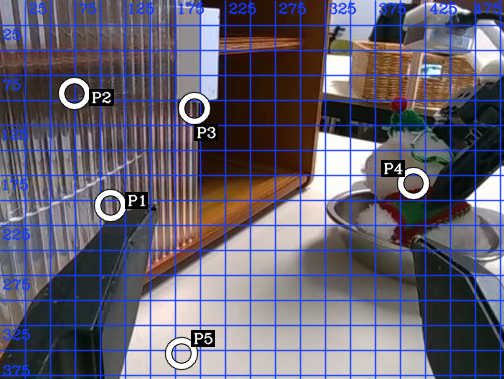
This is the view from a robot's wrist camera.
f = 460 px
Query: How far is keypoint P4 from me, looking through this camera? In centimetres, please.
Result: Its depth is about 35 centimeters.
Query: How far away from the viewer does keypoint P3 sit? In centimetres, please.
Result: Estimated at 32 centimeters.
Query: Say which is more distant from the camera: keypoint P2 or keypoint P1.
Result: Keypoint P1 sits farther back.
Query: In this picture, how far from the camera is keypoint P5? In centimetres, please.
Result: Somewhere near 27 centimeters.
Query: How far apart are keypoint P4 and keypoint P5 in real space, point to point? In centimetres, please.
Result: I'd say 21 centimeters.
